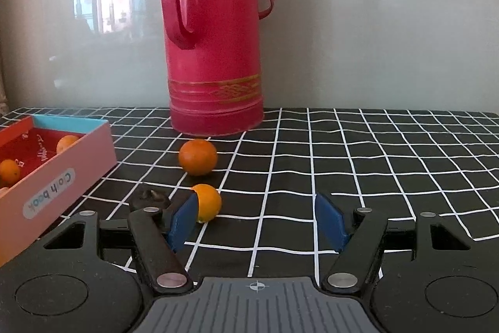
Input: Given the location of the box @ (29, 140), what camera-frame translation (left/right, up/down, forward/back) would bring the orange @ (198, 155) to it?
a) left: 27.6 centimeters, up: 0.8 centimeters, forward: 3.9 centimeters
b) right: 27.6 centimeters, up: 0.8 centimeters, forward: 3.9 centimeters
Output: a)
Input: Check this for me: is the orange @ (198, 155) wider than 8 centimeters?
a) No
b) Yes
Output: a)
